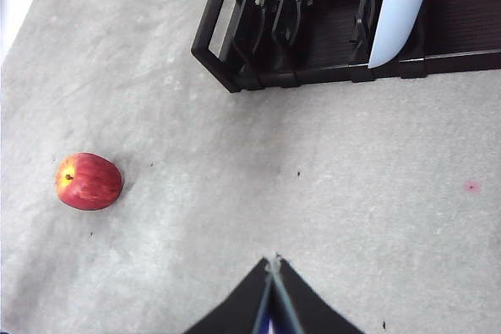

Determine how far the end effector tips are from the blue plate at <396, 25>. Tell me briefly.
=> The gap is 22.0 cm.
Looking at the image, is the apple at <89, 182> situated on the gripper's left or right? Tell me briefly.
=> My answer: left.
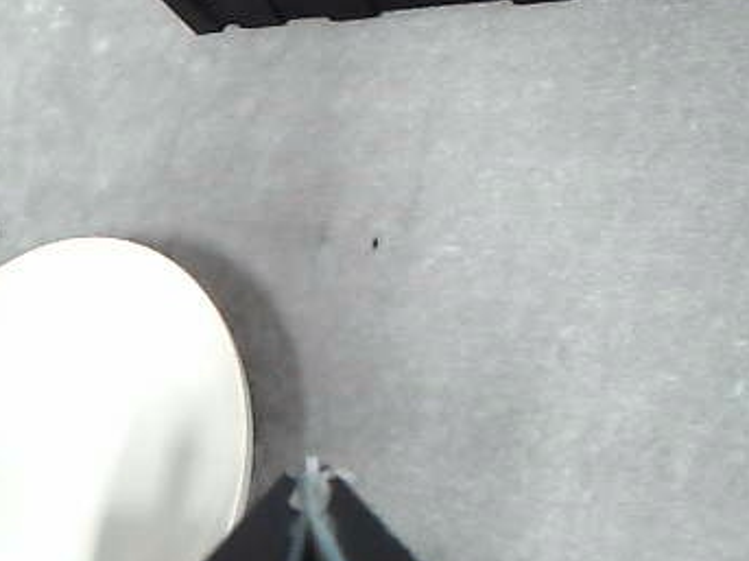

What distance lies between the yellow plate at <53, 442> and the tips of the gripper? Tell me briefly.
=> The yellow plate at <53, 442> is 32.4 cm away.
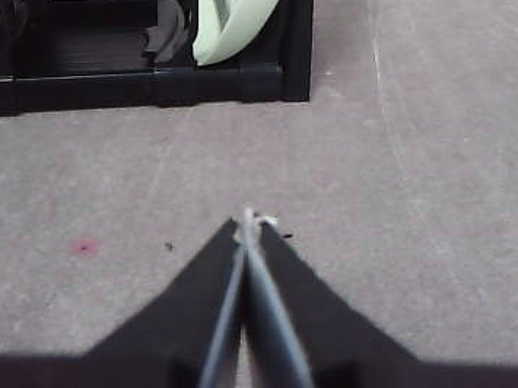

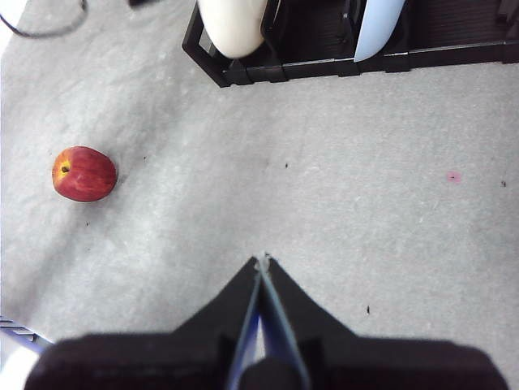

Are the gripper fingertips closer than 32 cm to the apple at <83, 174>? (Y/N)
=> N
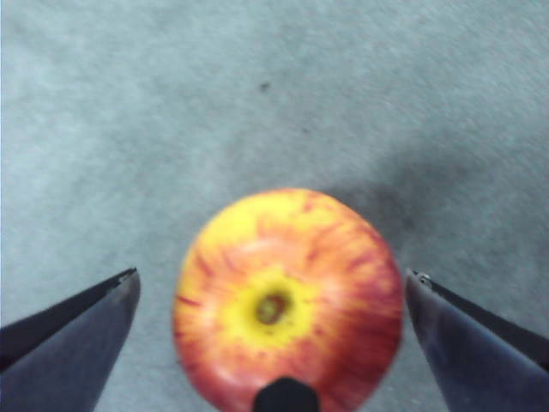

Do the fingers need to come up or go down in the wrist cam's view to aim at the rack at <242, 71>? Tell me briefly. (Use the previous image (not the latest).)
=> Up.
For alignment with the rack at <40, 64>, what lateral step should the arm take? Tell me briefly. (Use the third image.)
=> 13.3 cm to the left, roughly.
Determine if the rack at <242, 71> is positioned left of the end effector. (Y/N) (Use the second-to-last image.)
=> Y
